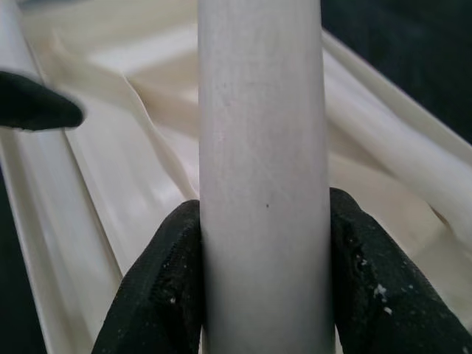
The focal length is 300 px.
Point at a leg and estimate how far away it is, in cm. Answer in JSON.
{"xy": [262, 169], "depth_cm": 6.8}
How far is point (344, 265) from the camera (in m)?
0.068
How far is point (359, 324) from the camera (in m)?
0.061
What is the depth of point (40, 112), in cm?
13.8
